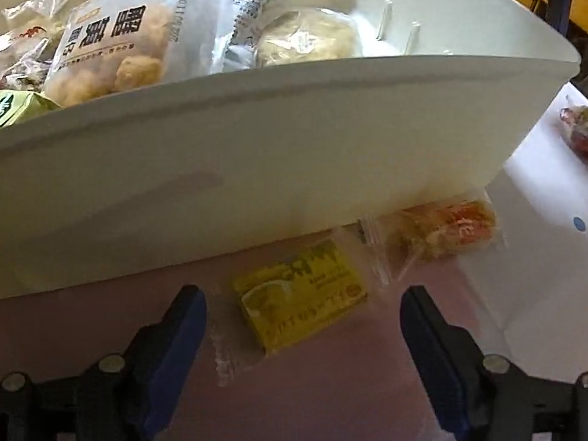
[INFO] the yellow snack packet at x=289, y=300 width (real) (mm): 28
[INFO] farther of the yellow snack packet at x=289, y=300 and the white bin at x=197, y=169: yellow snack packet
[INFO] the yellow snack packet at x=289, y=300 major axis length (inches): 1.7
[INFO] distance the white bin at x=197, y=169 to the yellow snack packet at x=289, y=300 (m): 0.057
